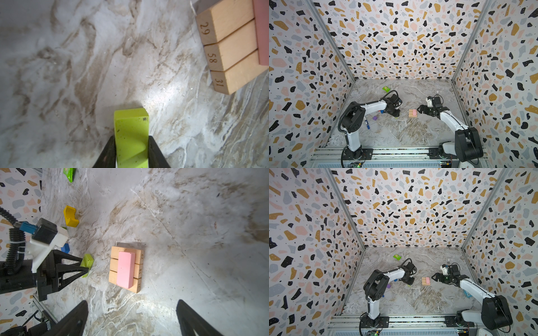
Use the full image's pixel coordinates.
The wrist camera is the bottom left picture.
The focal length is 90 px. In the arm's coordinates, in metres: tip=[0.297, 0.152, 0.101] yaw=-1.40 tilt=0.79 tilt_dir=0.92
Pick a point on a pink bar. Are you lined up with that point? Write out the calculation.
Pink bar: at (125, 268)
Where the gripper would land if lowered straight down: (159, 284)
Offset right in the image ≈ -0.050 m
Offset up in the image ≈ 0.027 m
Image right, in the arm's axes = (cos(yaw), sin(yaw)) = (cos(-1.40), sin(-1.40)) = (0.170, -0.985)
Image up, in the arm's axes = (-sin(yaw), cos(yaw)) = (0.985, 0.170)
Move = offset right · image right + offset up · image up = -0.050 · (0.170, -0.985) + 0.027 · (0.985, 0.170) = (0.018, 0.054) m
Target = tip + move = (0.297, 0.152) + (0.018, 0.054) = (0.315, 0.206) m
Length of the move = √(0.018² + 0.054²) = 0.057 m
Lined up (within 0.02 m)? 0.057 ≥ 0.02, so no
